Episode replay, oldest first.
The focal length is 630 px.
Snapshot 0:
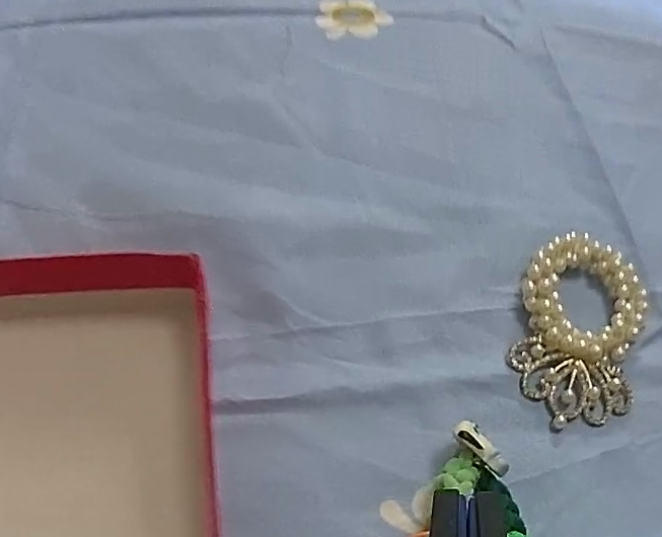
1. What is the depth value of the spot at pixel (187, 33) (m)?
Maybe 0.339m.
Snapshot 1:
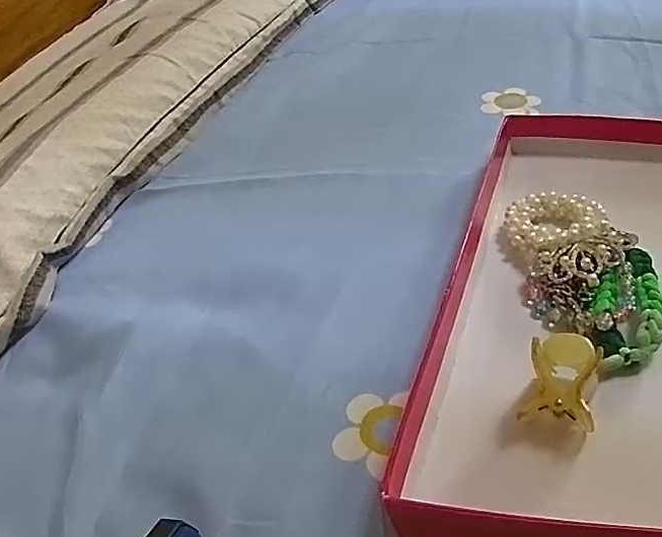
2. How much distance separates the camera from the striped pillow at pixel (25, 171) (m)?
Close to 0.452m.
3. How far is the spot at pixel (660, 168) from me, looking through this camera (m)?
0.354m, roughly.
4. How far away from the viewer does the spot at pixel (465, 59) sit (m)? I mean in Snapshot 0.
Looks like 0.347m.
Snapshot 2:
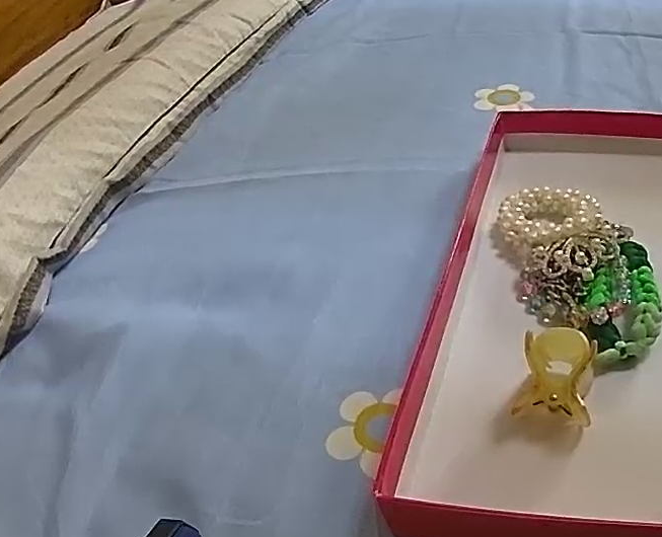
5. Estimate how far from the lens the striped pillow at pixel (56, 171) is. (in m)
I'd say 0.466m.
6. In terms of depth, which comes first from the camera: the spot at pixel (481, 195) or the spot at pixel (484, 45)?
Looks like the spot at pixel (481, 195).
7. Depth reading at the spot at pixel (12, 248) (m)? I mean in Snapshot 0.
Roughly 0.245m.
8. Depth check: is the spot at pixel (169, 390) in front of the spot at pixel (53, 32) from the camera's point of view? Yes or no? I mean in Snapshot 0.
yes
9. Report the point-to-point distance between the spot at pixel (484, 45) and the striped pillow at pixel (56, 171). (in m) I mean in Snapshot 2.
About 0.385m.
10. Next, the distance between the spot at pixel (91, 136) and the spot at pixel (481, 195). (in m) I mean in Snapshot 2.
~0.337m
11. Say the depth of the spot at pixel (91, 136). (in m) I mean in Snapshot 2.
Approximately 0.500m.
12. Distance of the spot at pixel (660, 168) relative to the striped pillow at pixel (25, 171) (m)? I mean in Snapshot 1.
That's roughly 0.459m.
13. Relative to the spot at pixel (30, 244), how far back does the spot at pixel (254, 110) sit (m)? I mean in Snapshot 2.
It's 0.125m deeper.
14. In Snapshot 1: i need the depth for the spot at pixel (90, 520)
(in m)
0.255m.
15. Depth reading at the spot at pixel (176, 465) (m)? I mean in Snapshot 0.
0.194m.
